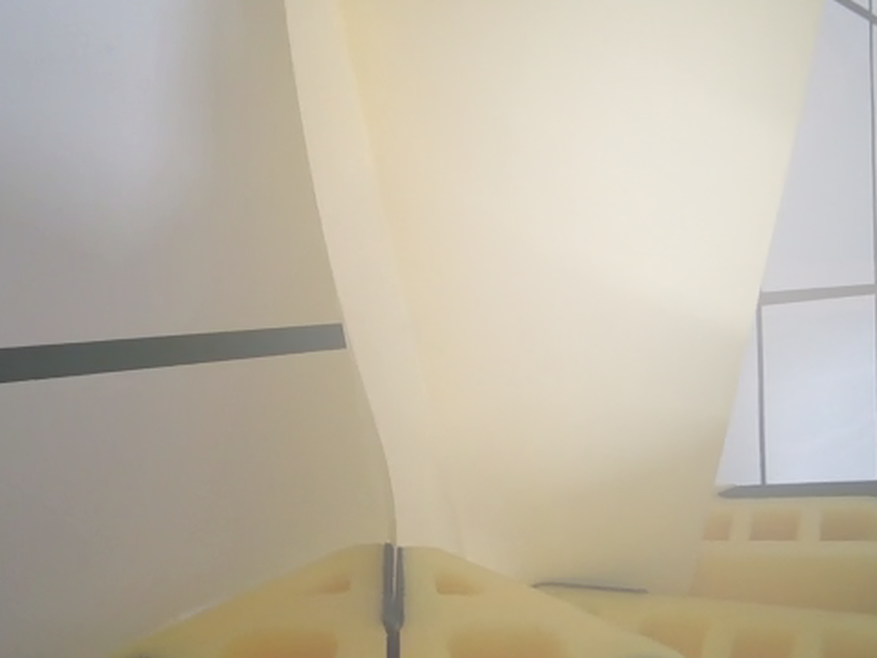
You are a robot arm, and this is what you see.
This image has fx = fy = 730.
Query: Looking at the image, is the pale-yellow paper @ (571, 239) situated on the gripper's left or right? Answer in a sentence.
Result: I'm going with right.
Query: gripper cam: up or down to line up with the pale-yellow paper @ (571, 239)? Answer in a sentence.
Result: That's a move up.
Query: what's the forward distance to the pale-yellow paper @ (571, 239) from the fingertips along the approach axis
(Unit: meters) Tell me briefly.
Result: Roughly 0.04 m.
